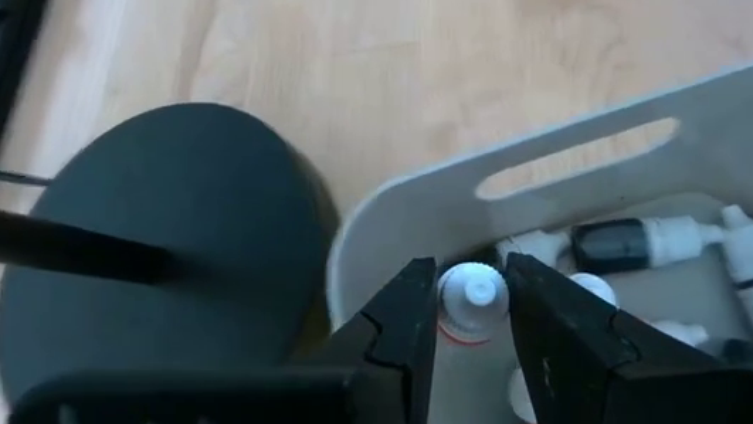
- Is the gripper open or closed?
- The gripper is partly open, with its jaws on either side of a white-capped bottle.
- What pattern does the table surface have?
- The table surface has a light wood grain pattern.
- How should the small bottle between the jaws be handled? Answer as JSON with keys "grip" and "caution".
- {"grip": "hold it gently by its sides and keep it upright", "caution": "avoid squeezing hard, as it may leak"}
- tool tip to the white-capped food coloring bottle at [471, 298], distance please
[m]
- The white-capped food coloring bottle at [471, 298] is 0.013 meters away.
